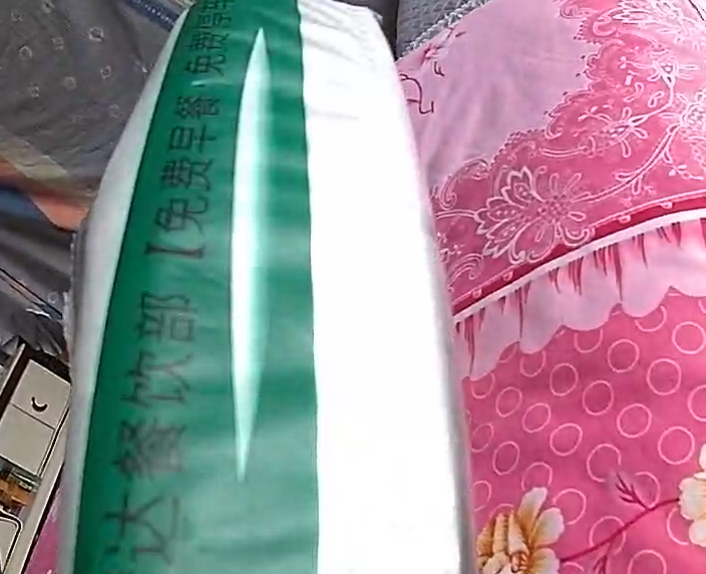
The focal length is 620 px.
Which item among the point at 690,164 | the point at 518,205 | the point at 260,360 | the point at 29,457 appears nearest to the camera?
the point at 260,360

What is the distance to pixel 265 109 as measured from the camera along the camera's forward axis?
0.105 metres

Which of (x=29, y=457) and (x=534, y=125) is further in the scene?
(x=29, y=457)

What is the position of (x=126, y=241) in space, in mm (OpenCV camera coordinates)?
(-32, -7, 84)

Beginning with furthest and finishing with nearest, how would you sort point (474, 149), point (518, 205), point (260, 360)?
point (474, 149) > point (518, 205) > point (260, 360)

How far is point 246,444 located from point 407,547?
0.023 meters

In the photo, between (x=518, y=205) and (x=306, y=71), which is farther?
(x=518, y=205)

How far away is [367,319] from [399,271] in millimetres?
11

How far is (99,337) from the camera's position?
76mm

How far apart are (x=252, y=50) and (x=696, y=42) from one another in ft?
1.215

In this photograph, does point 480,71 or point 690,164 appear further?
point 480,71

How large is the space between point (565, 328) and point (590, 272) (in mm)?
32

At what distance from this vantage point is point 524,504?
0.750 feet

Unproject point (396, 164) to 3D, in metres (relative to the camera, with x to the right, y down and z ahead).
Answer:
(0.008, -0.022, 0.108)

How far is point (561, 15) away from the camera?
440 mm

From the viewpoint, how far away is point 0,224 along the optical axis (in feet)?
6.593

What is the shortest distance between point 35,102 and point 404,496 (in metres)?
1.940

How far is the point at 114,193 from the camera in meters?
0.094

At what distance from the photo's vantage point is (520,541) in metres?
0.219

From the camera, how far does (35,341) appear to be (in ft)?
8.272

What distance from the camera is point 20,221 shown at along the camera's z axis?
1999mm

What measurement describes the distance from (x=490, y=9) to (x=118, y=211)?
55.6 cm

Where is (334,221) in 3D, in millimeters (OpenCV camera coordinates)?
(-3, -10, 94)
